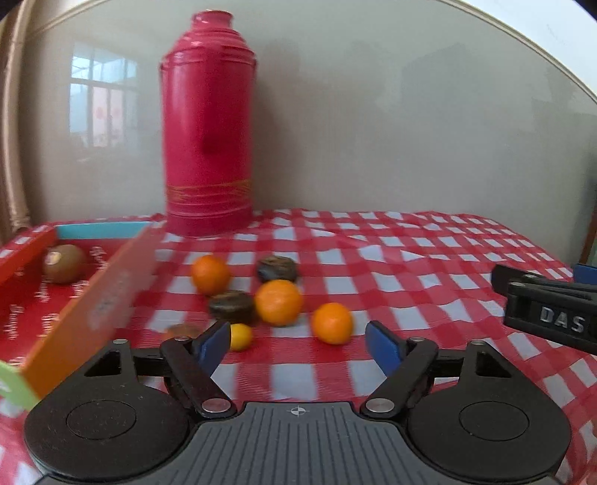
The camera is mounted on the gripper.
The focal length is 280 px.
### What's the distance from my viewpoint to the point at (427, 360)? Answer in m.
~0.081 metres

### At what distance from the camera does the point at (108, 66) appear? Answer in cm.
~38.5 centimetres

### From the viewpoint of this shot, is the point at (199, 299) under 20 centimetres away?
No

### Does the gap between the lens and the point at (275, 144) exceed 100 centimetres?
No

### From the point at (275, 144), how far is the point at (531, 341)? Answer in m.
~0.516 metres

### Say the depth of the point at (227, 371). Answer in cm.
~18.7 centimetres

